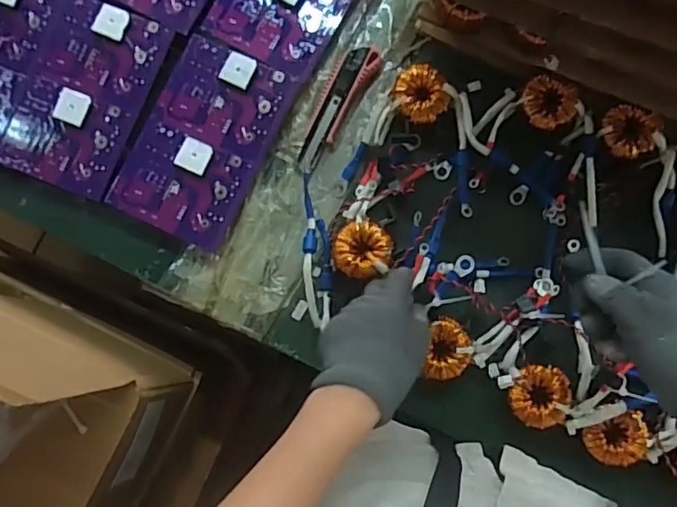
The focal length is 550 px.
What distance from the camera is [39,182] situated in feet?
2.017

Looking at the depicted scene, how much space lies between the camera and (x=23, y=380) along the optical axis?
1.388ft

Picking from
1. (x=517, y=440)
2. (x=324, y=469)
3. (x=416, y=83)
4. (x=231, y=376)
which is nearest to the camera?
(x=324, y=469)

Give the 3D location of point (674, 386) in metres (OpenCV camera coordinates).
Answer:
(0.215, 0.085, 0.337)

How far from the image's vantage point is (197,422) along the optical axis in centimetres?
83.5

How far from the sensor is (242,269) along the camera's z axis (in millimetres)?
581

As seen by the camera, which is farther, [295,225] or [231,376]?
[231,376]

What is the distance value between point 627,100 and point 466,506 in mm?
403

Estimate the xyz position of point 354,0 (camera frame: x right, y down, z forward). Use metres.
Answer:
(0.017, -0.275, 0.596)

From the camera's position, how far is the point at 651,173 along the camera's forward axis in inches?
21.10

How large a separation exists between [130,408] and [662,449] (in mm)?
498

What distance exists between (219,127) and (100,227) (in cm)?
17.3

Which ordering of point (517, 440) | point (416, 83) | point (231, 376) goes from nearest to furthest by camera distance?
1. point (517, 440)
2. point (416, 83)
3. point (231, 376)

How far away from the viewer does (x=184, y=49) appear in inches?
23.33

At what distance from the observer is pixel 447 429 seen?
52.5 cm

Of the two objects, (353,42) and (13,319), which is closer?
(13,319)

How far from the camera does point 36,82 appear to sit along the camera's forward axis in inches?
23.81

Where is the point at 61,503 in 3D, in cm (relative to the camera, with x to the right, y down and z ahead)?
(-25.3, 22.9, 52.4)

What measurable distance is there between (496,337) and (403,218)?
15.2cm

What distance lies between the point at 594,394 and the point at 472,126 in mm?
287

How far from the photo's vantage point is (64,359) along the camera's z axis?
1.618 feet

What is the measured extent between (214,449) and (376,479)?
18.60 inches
